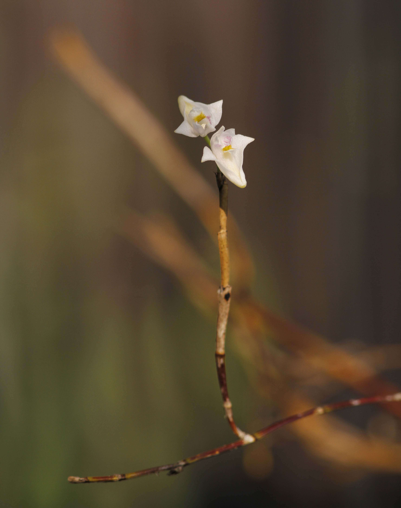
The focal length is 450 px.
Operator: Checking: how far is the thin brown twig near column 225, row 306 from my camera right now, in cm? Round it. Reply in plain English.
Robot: In camera coordinates, the thin brown twig near column 225, row 306 has a depth of 12 centimetres.
